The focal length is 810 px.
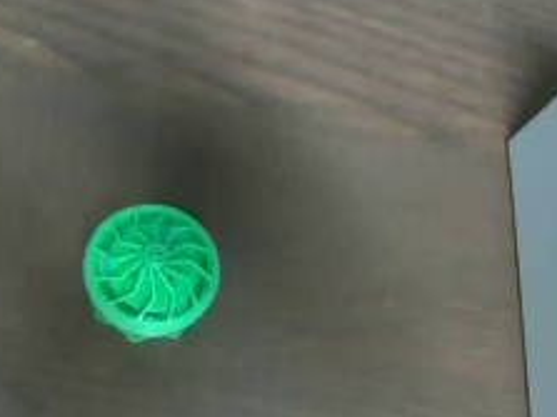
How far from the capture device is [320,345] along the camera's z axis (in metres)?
0.34

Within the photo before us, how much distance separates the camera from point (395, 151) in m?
0.38

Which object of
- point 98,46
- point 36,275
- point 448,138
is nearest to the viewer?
point 36,275

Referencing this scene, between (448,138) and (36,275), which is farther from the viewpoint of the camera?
(448,138)

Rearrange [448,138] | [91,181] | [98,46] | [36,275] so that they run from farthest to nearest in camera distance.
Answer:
1. [448,138]
2. [98,46]
3. [91,181]
4. [36,275]

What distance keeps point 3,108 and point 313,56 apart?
0.471ft

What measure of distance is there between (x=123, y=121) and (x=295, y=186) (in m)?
0.08

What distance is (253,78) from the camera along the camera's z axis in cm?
37.9

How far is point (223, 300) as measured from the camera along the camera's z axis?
0.34m

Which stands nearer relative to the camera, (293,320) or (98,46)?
(293,320)

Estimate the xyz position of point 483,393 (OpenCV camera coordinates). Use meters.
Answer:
(0.088, 0.080, 0.347)

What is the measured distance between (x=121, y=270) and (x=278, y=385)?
0.08 meters

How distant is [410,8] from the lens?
41.6 cm

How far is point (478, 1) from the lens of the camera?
0.43m

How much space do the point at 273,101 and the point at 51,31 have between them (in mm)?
104

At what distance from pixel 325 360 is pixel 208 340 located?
0.164 feet

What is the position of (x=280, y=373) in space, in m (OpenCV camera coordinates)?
(0.001, 0.068, 0.329)

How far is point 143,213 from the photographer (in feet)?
1.03

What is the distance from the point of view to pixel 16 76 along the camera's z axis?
352mm

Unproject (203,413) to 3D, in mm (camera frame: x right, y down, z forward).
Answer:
(-30, 81, 316)

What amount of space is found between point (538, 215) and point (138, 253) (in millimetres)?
177

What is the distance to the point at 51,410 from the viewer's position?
0.30 m

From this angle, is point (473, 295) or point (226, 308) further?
point (473, 295)
